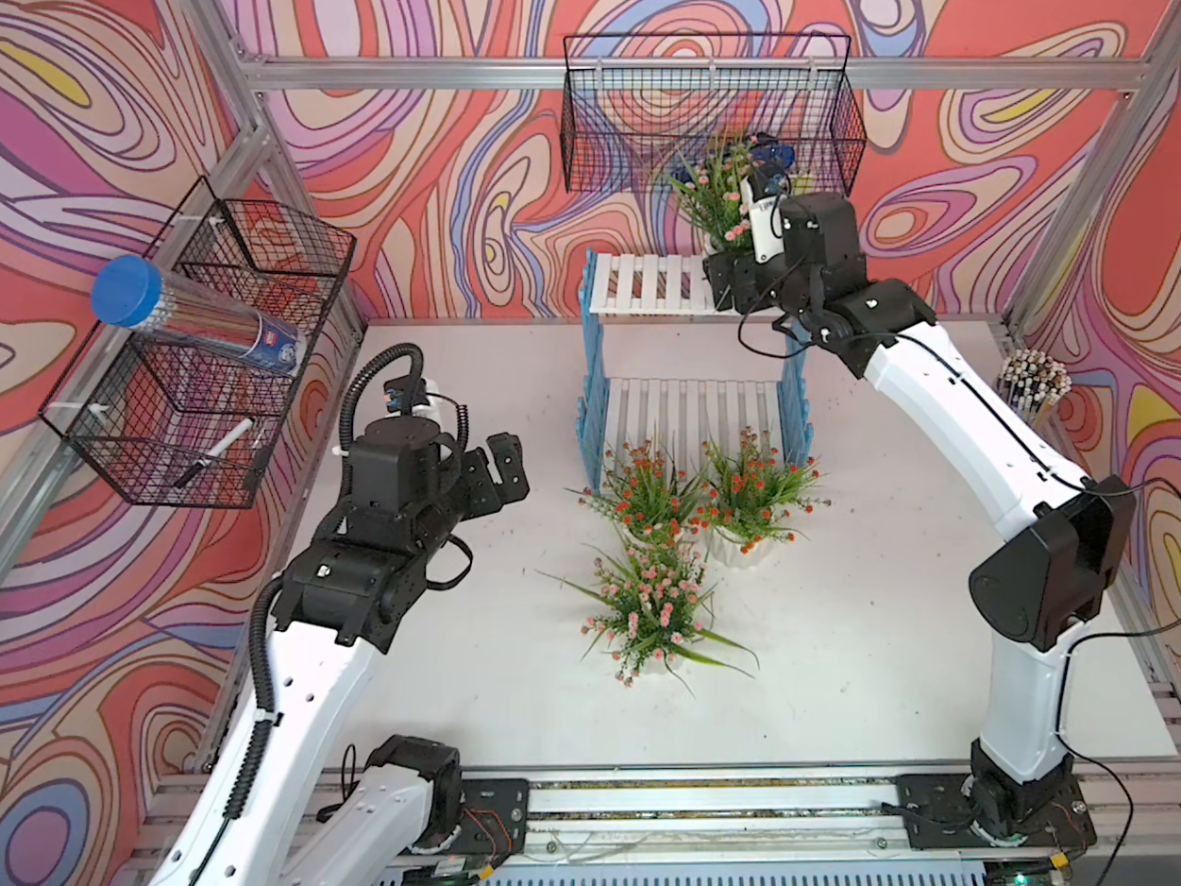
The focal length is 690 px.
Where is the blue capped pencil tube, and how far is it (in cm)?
(182, 312), 66.3 cm
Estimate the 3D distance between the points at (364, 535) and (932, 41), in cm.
90.0
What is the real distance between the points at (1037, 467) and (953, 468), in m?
0.064
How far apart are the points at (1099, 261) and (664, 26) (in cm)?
73.2
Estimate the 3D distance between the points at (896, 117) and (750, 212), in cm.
40.7
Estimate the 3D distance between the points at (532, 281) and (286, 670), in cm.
83.8
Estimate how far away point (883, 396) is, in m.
0.595
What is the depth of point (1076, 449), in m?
1.105
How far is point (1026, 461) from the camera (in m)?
0.514
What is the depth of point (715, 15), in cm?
88.5
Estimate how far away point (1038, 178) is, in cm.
105.9
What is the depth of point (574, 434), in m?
0.889
